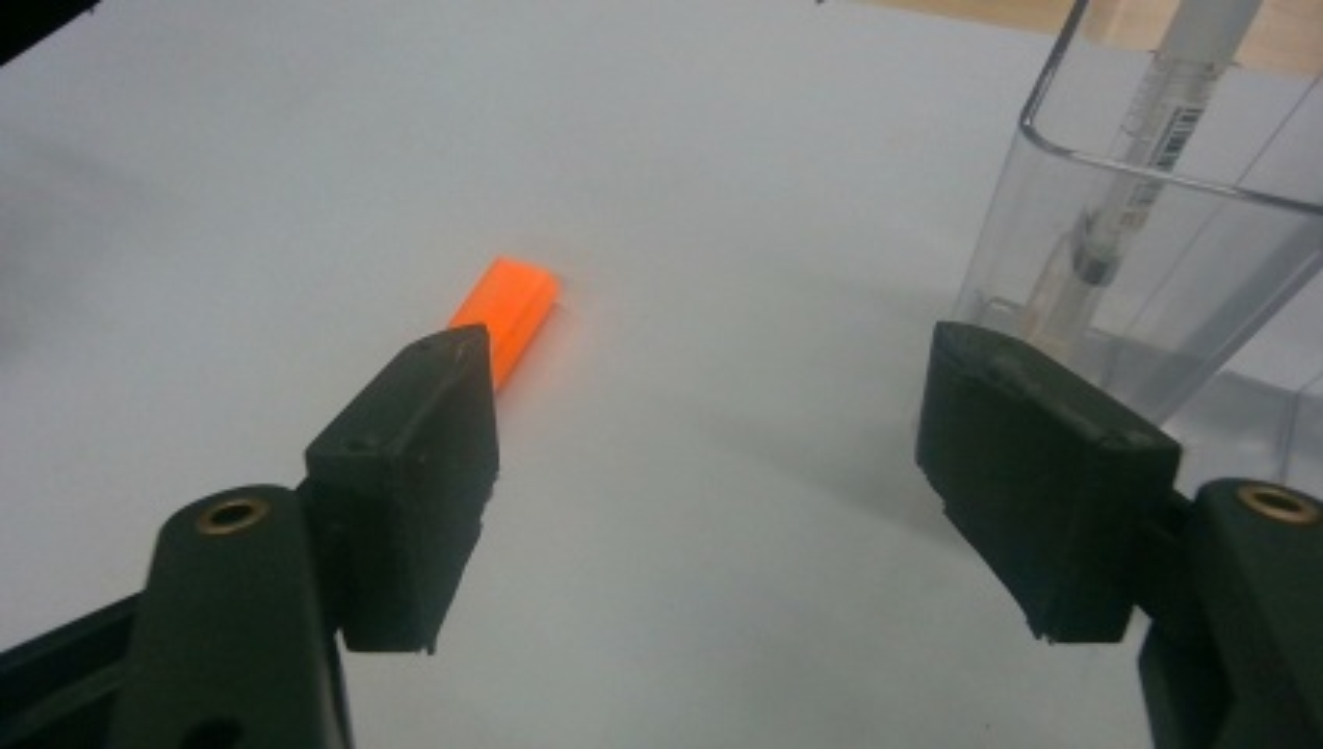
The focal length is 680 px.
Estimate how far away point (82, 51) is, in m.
0.37
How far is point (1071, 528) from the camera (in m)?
0.07
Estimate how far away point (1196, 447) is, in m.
0.17
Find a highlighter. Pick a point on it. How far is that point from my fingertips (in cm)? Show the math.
Where the fingertips would meet: pixel (713, 426), depth ≈ 11.2 cm
Highlighter: pixel (503, 313), depth ≈ 21.0 cm
Ahead = object depth - fingertip depth = 21.0 - 11.2 = 9.8 cm
Right of the fingertips ≈ -5.7 cm
Down from the fingertips ≈ -2.8 cm
Straight-line distance = √(ahead² + right² + down²) = √(9.8² + (-5.7)² + (-2.8)²) = 11.7 cm
